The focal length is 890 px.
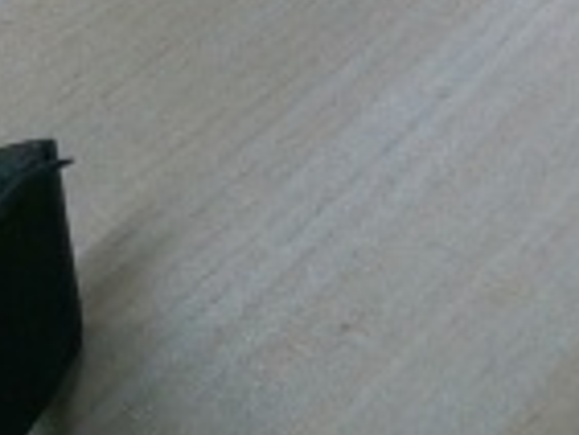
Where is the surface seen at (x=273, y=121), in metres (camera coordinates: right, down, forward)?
(-0.002, -0.013, 0.118)

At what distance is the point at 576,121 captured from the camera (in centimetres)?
11.1

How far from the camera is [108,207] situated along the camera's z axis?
0.383 ft

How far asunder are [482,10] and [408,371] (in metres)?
0.050

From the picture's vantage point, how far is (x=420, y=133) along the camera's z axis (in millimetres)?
114

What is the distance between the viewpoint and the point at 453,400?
0.102 metres

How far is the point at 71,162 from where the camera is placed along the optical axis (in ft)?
0.392

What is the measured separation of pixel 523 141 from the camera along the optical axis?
11.1 centimetres

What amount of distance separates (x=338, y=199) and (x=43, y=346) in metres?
0.040

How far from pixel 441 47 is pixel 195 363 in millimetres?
51

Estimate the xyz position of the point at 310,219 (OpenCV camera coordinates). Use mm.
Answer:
(3, 0, 112)

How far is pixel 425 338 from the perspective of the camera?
10.5 centimetres

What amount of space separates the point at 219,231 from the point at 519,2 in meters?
0.051

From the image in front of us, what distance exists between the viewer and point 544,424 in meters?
0.100

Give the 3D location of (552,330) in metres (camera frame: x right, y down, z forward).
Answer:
(0.031, 0.013, 0.103)

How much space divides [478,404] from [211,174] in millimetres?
43

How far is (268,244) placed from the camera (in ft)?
0.367

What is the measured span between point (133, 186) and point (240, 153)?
0.045 ft
